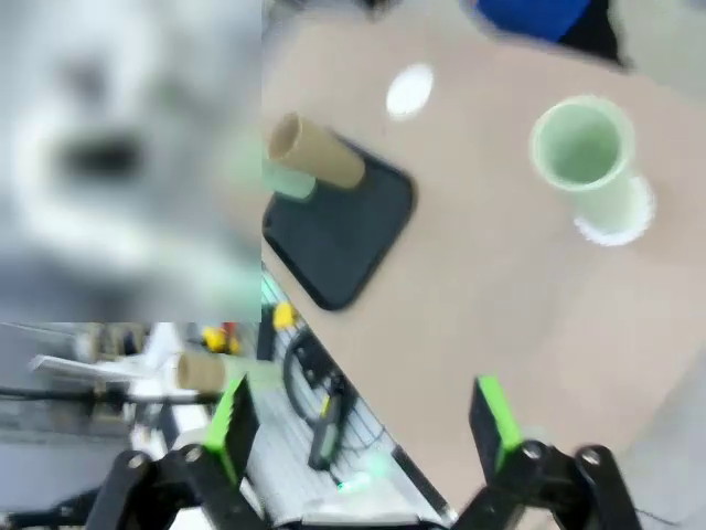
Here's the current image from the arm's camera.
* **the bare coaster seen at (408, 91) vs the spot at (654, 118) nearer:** spot at (654, 118)
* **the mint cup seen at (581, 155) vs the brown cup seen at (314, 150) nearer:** mint cup
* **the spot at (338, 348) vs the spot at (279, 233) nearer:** spot at (338, 348)
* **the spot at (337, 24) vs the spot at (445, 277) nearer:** spot at (445, 277)
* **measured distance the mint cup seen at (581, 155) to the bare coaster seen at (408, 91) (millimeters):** 379
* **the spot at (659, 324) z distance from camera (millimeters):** 338
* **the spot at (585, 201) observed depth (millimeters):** 303
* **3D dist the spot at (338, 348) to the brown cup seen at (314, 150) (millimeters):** 312
